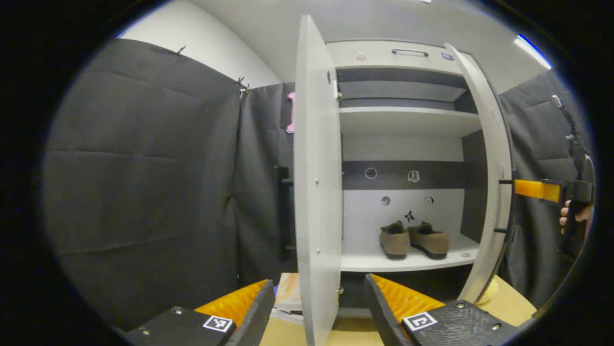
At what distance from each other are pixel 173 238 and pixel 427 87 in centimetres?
129.6

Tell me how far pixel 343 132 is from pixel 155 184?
2.841 feet

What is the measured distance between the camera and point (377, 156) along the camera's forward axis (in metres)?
0.716

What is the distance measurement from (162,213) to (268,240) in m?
0.619

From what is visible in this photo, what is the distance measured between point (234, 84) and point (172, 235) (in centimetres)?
116.5

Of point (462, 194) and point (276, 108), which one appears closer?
point (462, 194)

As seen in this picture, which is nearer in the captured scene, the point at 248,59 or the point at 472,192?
the point at 472,192

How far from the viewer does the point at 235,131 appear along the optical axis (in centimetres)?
113.9

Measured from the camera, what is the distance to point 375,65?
0.445 metres

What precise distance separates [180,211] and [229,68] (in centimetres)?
138.0

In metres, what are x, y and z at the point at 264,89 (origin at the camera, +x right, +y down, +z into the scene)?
(-0.307, -0.679, 1.185)

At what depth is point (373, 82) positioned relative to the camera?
55.6 centimetres

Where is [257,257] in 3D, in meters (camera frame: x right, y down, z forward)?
(-0.309, 0.571, 0.995)

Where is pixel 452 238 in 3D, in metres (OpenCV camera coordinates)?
(0.585, 0.287, 0.533)

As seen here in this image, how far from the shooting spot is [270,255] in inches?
38.88

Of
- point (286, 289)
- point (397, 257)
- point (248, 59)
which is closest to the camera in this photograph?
point (397, 257)

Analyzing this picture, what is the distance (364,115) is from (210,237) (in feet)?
3.213

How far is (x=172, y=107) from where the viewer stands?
71.3 centimetres

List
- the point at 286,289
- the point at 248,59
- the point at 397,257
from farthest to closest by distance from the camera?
1. the point at 248,59
2. the point at 286,289
3. the point at 397,257

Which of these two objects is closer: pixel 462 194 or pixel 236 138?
pixel 462 194

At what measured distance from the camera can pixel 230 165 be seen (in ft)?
3.544

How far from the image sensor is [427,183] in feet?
2.100

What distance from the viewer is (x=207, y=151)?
3.051 ft
